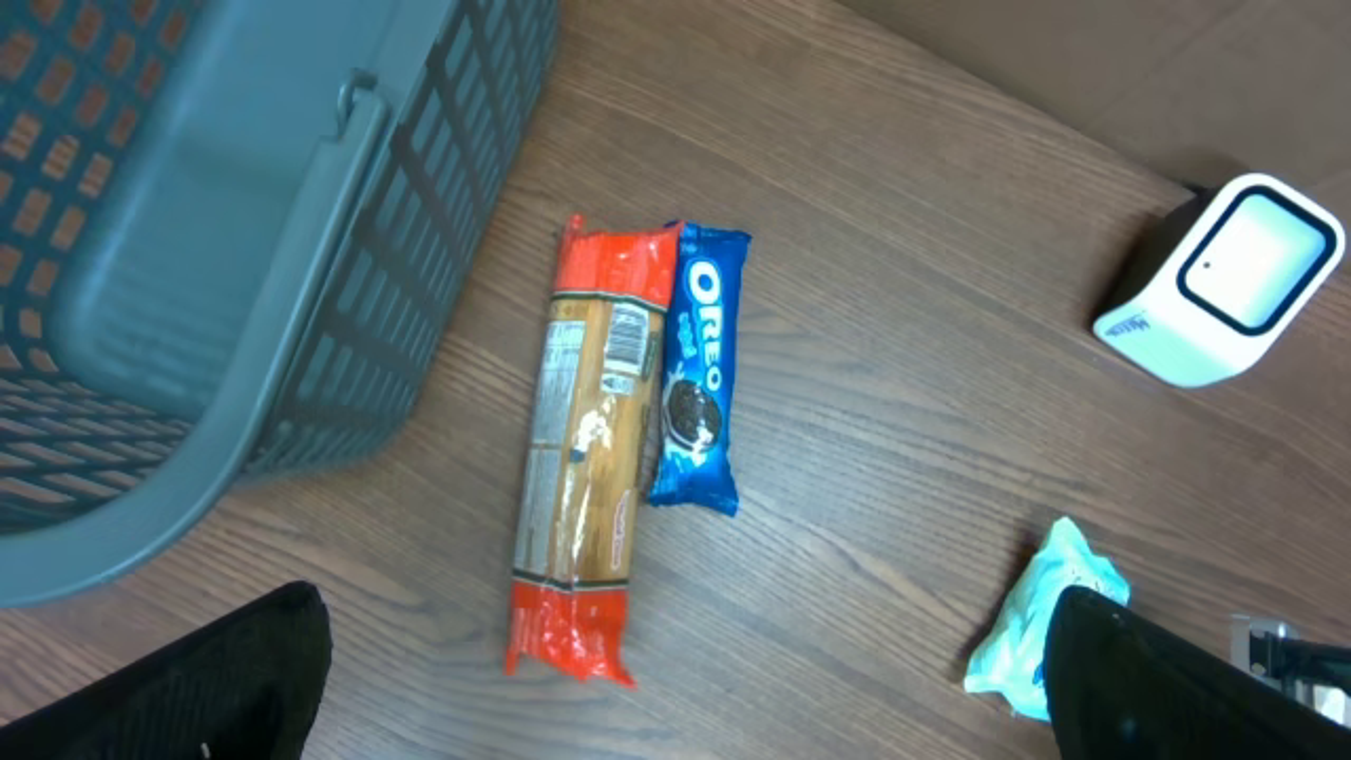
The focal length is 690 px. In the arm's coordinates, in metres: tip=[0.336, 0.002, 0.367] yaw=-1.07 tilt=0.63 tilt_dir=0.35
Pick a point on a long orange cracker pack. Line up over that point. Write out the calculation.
Long orange cracker pack: pixel (617, 264)
Where the gripper would land: (616, 526)
Error right in the picture ~ -0.003 m
Error up in the picture ~ 0.166 m
Picture right, in the arm's axes = (cos(yaw), sin(yaw)) = (cos(-1.07), sin(-1.07)) = (0.480, -0.877)
Picture up, in the arm's axes = (-sin(yaw), cos(yaw)) = (0.877, 0.480)
Move = error right * picture right + error up * picture up = -0.003 * (0.480, -0.877) + 0.166 * (0.877, 0.480) = (0.144, 0.082) m
Target = tip + move = (0.336, 0.002) + (0.144, 0.082) = (0.480, 0.084) m
Distance to move = sqrt(0.144**2 + 0.082**2) = 0.166 m
Lined up already (within 0.02 m)? 0.166 >= 0.02, so no
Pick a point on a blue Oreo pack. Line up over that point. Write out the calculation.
Blue Oreo pack: pixel (706, 298)
Where the gripper would land: (616, 526)
Error right in the picture ~ 0.056 m
Error up in the picture ~ 0.147 m
Picture right, in the arm's axes = (cos(yaw), sin(yaw)) = (cos(-1.07), sin(-1.07)) = (0.480, -0.877)
Picture up, in the arm's axes = (-sin(yaw), cos(yaw)) = (0.877, 0.480)
Move = error right * picture right + error up * picture up = 0.056 * (0.480, -0.877) + 0.147 * (0.877, 0.480) = (0.156, 0.021) m
Target = tip + move = (0.336, 0.002) + (0.156, 0.021) = (0.492, 0.023) m
Distance to move = sqrt(0.156**2 + 0.021**2) = 0.157 m
Lined up already (within 0.02 m)? 0.157 >= 0.02, so no
